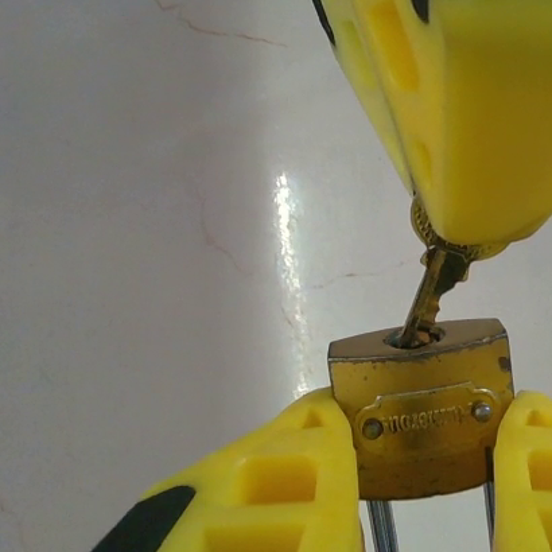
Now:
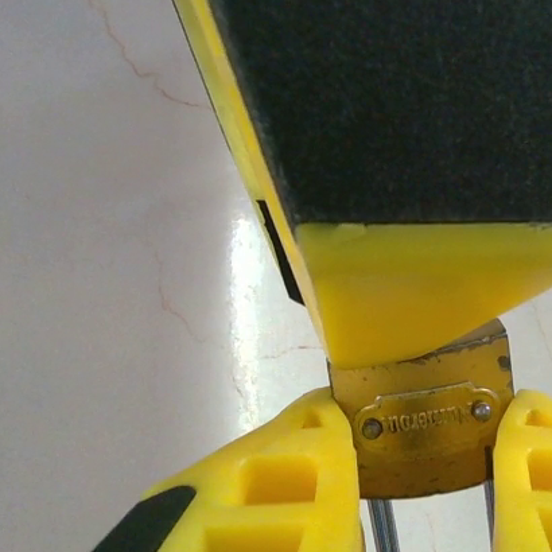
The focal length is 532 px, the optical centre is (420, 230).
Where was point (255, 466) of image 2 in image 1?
on the gripper
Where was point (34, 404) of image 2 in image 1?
[94, 344]
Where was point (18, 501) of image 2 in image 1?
[90, 434]
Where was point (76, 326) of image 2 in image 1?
[125, 267]
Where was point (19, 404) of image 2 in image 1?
[80, 344]
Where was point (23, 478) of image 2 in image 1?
[92, 413]
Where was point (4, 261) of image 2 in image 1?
[52, 208]
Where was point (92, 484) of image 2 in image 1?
[155, 417]
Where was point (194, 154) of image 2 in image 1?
[225, 84]
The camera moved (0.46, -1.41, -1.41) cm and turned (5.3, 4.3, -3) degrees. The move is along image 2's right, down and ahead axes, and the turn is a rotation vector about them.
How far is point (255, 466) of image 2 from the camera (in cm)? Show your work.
In image 1: it moves with the camera, so can't triangulate
Estimated depth ≈ 6.8 cm
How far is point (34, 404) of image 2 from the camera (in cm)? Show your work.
In image 1: (94, 344)
Lens distortion: too large to triangulate
Estimated depth ≈ 25.3 cm
